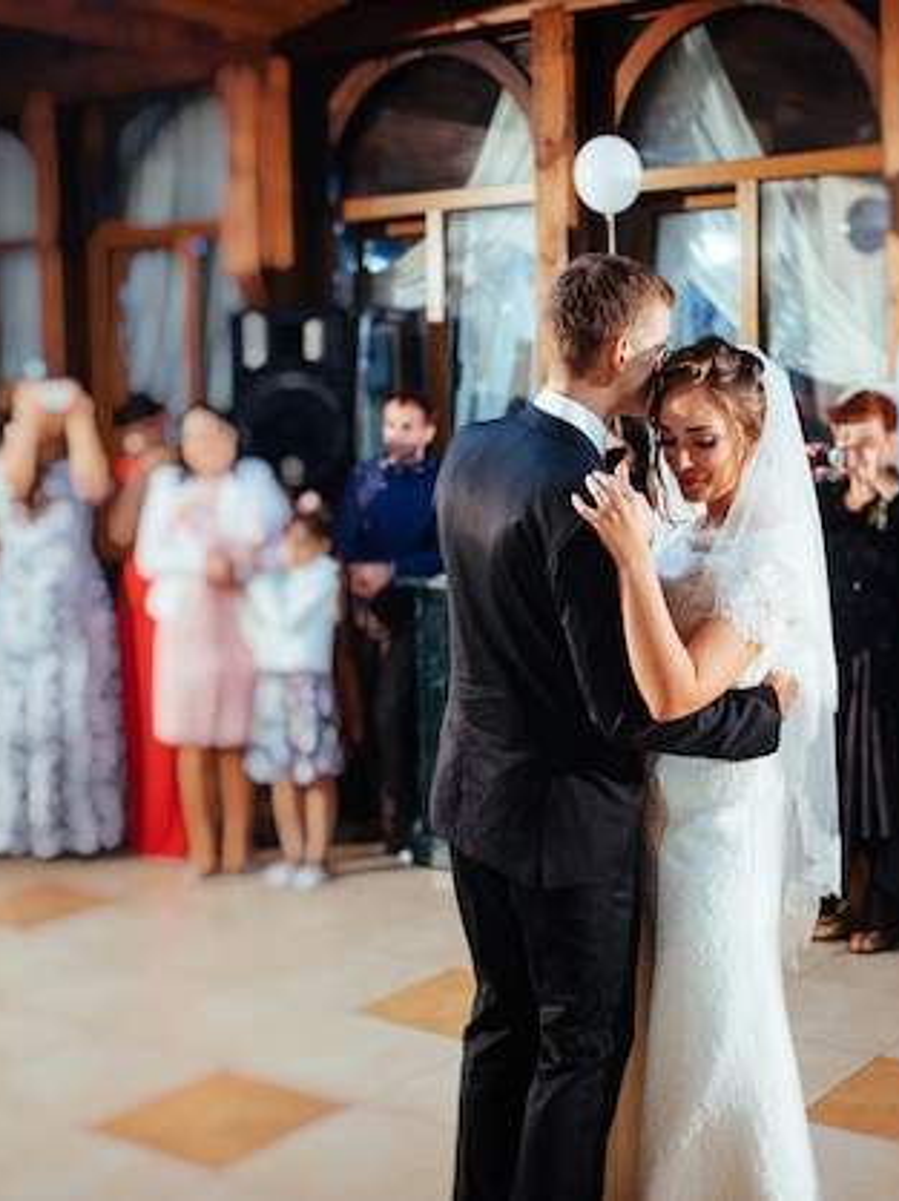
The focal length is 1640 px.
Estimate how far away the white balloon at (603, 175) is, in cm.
483.6
